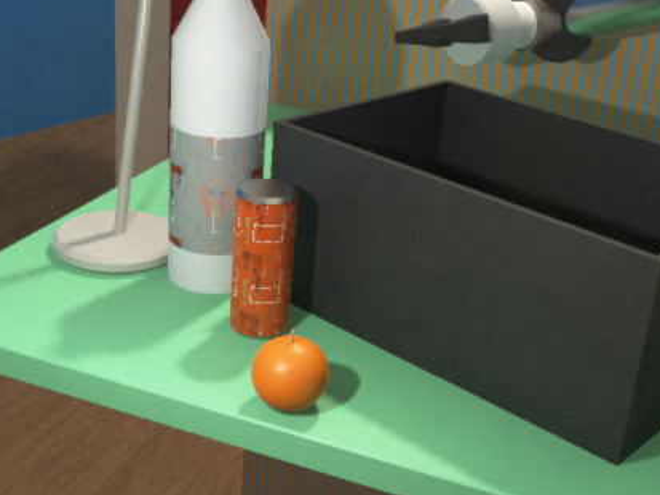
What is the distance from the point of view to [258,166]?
0.99 m

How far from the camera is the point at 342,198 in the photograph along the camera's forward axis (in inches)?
36.60

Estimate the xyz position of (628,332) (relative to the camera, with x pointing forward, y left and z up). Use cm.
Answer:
(77.0, -21.5, -6.2)

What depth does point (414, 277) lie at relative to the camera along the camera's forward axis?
0.90 metres

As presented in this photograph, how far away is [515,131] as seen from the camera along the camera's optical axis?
1.09 metres

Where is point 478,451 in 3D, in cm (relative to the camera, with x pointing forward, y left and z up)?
(81.2, -11.2, -15.4)

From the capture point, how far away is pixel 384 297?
3.039 ft

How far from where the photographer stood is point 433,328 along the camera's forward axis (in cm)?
89.7

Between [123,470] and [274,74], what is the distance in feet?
2.70

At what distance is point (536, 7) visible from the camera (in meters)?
1.26

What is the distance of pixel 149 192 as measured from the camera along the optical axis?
124.1cm

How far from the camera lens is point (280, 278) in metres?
0.92

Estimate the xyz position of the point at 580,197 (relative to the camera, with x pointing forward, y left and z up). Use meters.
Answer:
(1.060, -0.249, 0.050)

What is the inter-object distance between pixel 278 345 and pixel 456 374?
0.532 feet
